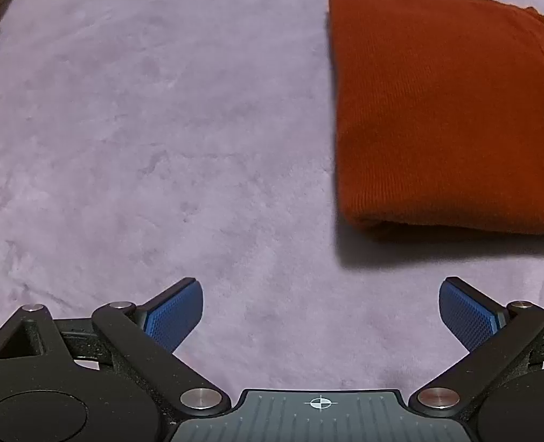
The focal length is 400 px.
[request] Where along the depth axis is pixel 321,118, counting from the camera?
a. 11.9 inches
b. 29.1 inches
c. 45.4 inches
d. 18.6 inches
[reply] a
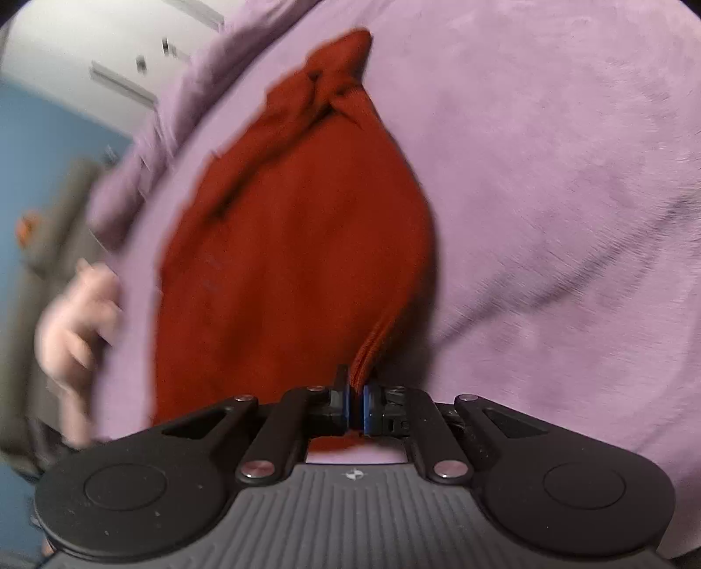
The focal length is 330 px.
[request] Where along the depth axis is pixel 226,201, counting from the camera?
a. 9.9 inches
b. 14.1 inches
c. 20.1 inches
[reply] b
